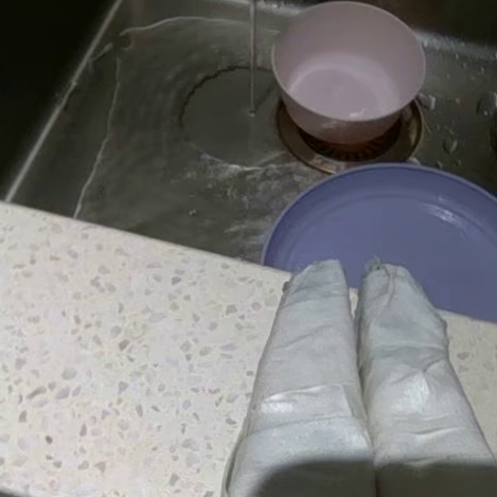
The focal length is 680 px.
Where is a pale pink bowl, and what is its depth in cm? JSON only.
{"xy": [349, 60], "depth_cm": 57.9}
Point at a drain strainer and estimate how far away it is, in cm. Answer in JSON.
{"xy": [391, 148], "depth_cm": 56.7}
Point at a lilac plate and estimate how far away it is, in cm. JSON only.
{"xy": [391, 212], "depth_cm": 51.3}
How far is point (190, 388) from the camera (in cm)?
21.8
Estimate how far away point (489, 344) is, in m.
0.23
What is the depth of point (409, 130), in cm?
57.5
